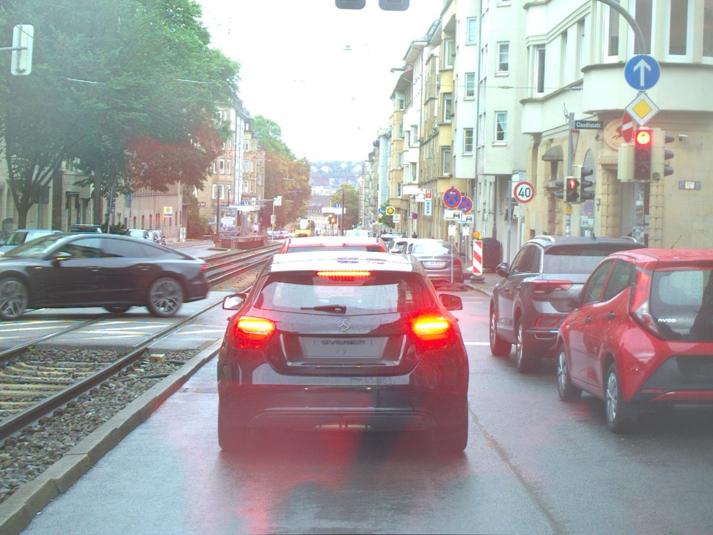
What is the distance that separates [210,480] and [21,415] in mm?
4375

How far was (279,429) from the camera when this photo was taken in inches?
406

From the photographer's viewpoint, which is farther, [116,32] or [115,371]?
[116,32]

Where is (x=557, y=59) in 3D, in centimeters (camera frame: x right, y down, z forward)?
(666, -684, 5054)

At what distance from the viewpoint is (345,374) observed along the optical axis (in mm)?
10330

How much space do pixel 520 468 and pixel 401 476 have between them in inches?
32.3

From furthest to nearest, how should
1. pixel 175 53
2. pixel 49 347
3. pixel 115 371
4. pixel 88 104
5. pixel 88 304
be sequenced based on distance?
1. pixel 175 53
2. pixel 88 104
3. pixel 88 304
4. pixel 49 347
5. pixel 115 371

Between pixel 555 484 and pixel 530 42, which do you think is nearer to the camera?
pixel 555 484

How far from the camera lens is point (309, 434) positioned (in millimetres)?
10364

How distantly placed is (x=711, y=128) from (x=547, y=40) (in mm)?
14878

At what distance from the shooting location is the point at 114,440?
1081 centimetres

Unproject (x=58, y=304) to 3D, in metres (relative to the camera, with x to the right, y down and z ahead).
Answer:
(-4.90, 0.61, 25.14)

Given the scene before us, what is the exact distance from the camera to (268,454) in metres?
10.6

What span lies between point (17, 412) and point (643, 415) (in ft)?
18.9

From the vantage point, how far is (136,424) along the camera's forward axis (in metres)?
11.9

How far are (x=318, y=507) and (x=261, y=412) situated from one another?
0.75m

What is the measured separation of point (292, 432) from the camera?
10255mm

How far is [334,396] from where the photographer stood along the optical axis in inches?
403

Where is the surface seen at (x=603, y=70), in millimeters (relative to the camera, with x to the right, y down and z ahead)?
(6152, -4859, 37948)

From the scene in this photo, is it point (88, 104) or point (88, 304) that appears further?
point (88, 104)

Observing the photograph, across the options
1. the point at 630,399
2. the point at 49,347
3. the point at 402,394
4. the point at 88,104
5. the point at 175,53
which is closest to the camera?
the point at 402,394

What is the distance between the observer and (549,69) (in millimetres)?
51257

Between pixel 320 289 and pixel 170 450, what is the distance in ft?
5.39
